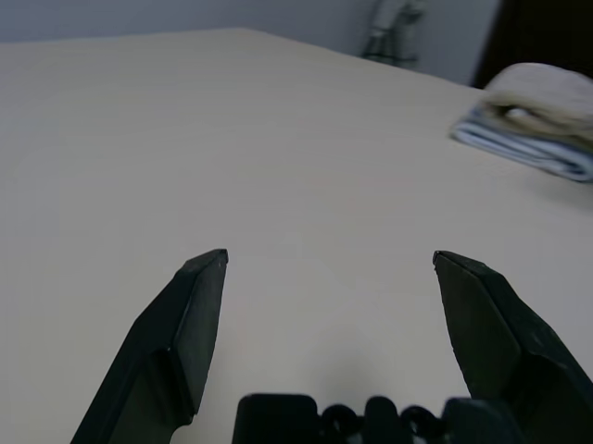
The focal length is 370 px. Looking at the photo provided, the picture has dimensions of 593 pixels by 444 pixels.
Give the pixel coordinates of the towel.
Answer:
(543, 91)

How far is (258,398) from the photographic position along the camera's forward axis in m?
0.064

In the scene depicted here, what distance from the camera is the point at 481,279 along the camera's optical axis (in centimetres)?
9.4

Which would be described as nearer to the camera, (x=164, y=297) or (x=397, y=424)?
(x=397, y=424)

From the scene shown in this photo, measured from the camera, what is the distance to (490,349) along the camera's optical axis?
84 millimetres

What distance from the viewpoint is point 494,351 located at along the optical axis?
82mm

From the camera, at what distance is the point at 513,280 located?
28.9cm

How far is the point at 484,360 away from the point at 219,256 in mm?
78

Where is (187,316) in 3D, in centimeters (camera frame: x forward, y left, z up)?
(8.3, 2.6, -2.1)

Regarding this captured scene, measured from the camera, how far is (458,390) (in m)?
0.201

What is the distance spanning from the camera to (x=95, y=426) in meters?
0.058

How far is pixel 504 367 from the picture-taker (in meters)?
0.077

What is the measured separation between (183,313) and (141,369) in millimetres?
16

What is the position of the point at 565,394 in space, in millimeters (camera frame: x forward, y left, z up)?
(67, -50, -32)

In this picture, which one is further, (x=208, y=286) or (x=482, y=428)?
(x=208, y=286)
